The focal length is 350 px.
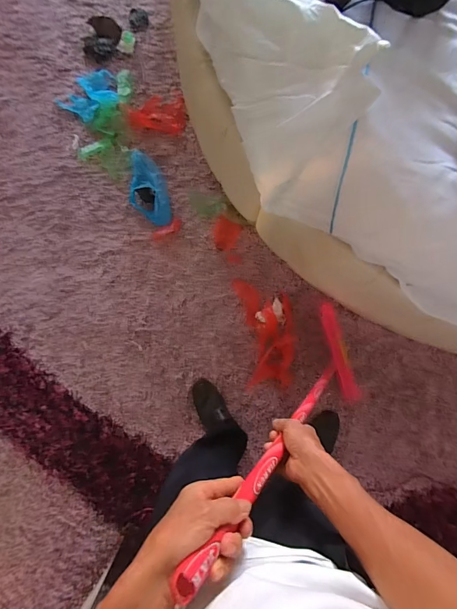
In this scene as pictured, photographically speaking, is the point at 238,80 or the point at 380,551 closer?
the point at 380,551

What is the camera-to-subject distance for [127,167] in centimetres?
117.8

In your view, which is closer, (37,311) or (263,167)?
(263,167)

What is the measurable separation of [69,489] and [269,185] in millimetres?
1107

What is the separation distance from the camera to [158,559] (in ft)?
0.954

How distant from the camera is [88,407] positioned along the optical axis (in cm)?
113.7

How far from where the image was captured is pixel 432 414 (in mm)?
1174

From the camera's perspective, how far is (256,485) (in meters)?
0.405

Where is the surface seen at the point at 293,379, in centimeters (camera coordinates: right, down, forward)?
(21.6, 24.9, 114.5)

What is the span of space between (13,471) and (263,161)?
1.210m

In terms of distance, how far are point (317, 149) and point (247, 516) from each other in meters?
0.669

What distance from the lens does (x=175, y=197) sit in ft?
3.904

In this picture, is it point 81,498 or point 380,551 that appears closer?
point 380,551

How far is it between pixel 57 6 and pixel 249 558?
5.553 ft

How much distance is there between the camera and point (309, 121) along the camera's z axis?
68.3 cm

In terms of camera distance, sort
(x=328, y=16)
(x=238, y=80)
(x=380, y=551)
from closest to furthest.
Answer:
(x=380, y=551) < (x=328, y=16) < (x=238, y=80)

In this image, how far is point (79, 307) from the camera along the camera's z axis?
1155 mm

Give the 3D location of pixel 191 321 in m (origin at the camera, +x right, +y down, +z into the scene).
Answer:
(-0.125, 0.058, 1.167)

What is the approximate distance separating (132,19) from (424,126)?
43.60 inches

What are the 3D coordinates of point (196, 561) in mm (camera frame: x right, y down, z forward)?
(-27, 216, 289)

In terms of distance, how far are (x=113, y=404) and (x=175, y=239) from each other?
584 millimetres

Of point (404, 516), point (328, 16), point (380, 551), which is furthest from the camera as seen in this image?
point (404, 516)

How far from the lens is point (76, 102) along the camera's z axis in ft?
3.873
